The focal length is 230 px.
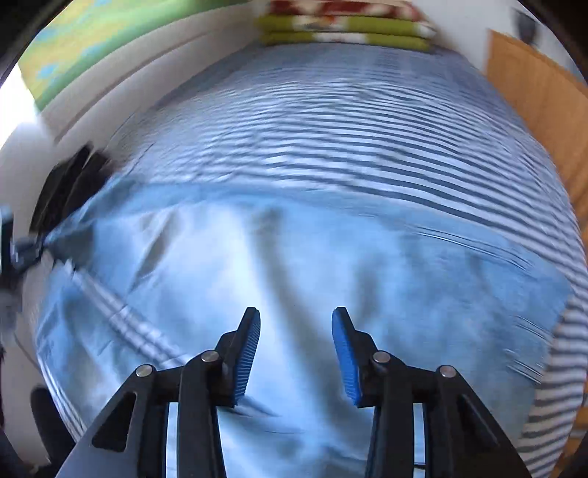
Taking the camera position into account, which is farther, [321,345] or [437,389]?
[321,345]

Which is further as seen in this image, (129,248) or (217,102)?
(217,102)

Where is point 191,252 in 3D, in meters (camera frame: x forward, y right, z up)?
(0.238, -0.116, -0.001)

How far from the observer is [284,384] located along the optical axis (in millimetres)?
160

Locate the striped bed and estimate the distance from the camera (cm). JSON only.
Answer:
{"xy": [330, 121], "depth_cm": 31.1}

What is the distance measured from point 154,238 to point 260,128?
0.244 meters

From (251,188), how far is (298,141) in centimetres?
10.6

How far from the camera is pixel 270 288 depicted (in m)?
0.200

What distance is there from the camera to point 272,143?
12.09 inches

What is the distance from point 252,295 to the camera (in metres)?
0.200

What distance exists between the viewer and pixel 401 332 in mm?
162

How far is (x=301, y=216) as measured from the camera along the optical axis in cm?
23.0

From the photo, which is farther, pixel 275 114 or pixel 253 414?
pixel 275 114

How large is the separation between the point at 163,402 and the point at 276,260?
16.5 centimetres

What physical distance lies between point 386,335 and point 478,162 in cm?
28.3

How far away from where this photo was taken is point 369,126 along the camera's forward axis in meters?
0.291

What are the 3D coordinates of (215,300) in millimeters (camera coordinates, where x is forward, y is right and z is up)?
(206, -75, -46)

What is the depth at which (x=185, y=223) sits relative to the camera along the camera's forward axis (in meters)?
0.261
